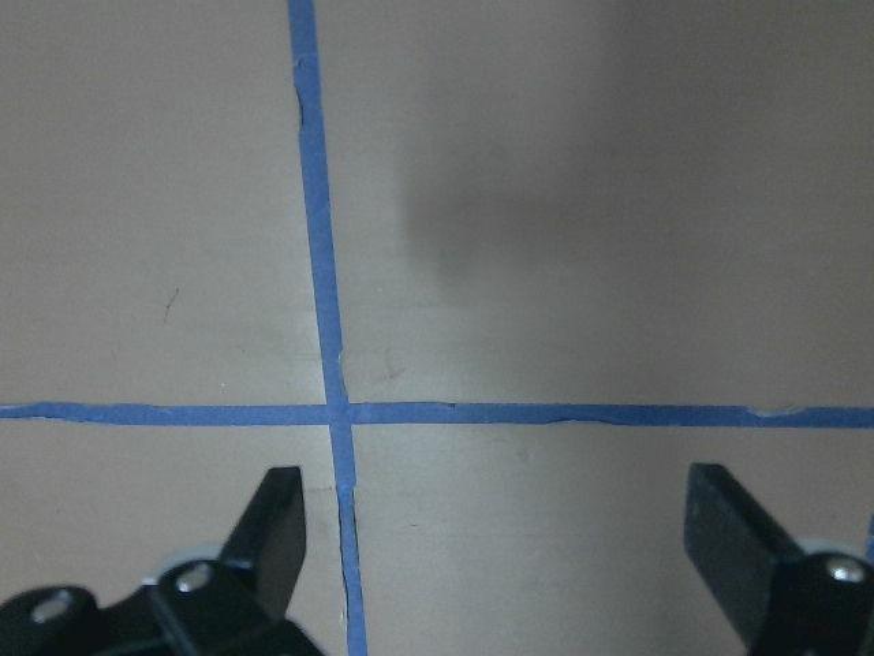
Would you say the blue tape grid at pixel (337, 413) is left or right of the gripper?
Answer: Left.
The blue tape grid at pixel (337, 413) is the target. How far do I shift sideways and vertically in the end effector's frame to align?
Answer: Left by 2.5 inches; down by 1.0 inches.
